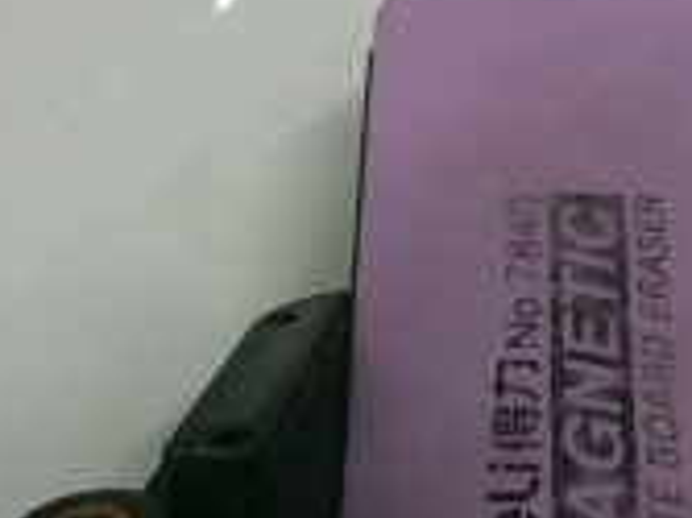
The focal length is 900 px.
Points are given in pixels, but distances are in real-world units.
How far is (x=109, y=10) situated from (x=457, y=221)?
0.095 m

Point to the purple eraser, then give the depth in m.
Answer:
[578,395], 0.082 m

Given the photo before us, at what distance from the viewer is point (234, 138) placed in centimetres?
14.8

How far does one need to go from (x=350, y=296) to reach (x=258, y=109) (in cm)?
6.3

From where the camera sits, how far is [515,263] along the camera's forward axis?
0.088m

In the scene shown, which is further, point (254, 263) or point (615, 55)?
point (254, 263)

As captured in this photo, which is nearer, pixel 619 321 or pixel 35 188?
pixel 619 321

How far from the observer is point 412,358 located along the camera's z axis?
3.36 inches

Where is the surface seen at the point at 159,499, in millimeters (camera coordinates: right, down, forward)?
(-14, 18, 70)

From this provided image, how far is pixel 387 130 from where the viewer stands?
9.7 cm

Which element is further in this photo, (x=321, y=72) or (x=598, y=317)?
(x=321, y=72)

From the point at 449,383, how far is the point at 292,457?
0.73 inches

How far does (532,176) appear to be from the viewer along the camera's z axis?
93 mm

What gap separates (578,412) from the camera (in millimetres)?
81

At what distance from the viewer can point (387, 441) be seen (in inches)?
3.23

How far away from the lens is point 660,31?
0.098 metres

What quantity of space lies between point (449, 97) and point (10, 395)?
7.8 cm

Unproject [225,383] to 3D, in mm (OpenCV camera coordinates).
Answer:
(-10, 11, 79)
